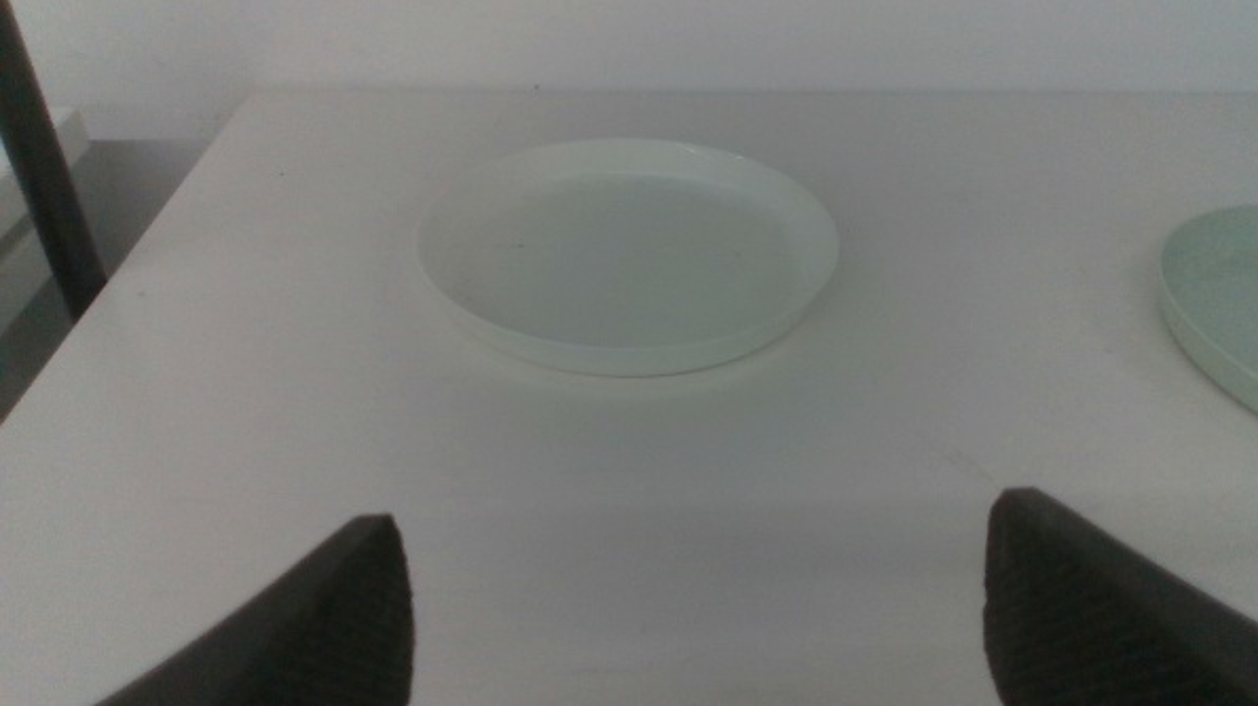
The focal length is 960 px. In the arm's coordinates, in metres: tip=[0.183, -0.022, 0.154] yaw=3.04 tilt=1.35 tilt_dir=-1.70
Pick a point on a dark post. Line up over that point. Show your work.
Dark post: at (43, 157)
Going straight down, the gripper lands: below the image
Offset right in the image ~ -0.242 m
Offset up in the image ~ 0.266 m
Image right, in the arm's axes = (cos(yaw), sin(yaw)) = (cos(3.04), sin(3.04)) = (-0.995, 0.101)
Image up, in the arm's axes = (-sin(yaw), cos(yaw)) = (-0.101, -0.995)
Move = offset right * image right + offset up * image up = -0.242 * (-0.995, 0.101) + 0.266 * (-0.101, -0.995) = (0.214, -0.289) m
Goal = tip + move = (0.183, -0.022) + (0.214, -0.289) = (0.397, -0.311) m
Length of the move = sqrt(0.214**2 + (-0.289)**2) = 0.360 m
Lined up to begin with (within 0.02 m)? 0.360 >= 0.02, so no
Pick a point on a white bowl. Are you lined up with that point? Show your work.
White bowl: at (629, 252)
Going straight down, the gripper lands: below the image
Offset right in the image ~ -0.014 m
Offset up in the image ~ 0.302 m
Image right, in the arm's axes = (cos(yaw), sin(yaw)) = (cos(3.04), sin(3.04)) = (-0.995, 0.101)
Image up, in the arm's axes = (-sin(yaw), cos(yaw)) = (-0.101, -0.995)
Move = offset right * image right + offset up * image up = -0.014 * (-0.995, 0.101) + 0.302 * (-0.101, -0.995) = (-0.017, -0.302) m
Goal = tip + move = (0.183, -0.022) + (-0.017, -0.302) = (0.166, -0.324) m
Length of the move = sqrt((-0.017)**2 + (-0.302)**2) = 0.302 m
Lined up (within 0.02 m)? 0.302 >= 0.02, so no
